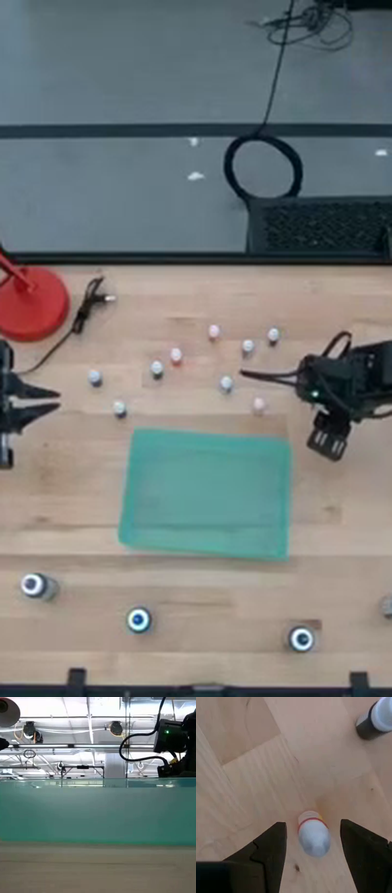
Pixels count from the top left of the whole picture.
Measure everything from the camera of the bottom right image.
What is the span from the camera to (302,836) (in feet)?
0.32

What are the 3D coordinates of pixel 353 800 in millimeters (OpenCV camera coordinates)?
(42, 4, 123)

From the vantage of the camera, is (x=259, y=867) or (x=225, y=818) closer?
(x=259, y=867)

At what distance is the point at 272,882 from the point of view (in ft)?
0.23

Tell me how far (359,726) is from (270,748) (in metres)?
0.06

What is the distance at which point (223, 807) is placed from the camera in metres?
0.12

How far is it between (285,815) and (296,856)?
0.03m

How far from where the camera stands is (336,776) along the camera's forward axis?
0.400 feet

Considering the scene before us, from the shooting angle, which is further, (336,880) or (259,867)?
(336,880)

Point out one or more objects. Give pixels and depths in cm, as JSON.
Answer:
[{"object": "white cap", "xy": [389, 712], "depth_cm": 8.3}]

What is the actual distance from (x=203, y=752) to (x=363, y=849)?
0.12 m

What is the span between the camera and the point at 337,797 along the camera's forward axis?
12.3 centimetres

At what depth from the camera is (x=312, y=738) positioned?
4.71 inches

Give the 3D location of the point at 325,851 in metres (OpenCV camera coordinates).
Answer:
(0.017, 0.030, 0.093)

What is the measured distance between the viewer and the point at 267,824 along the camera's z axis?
0.13 metres

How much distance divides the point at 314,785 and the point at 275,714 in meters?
0.06

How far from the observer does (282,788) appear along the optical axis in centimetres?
12.3
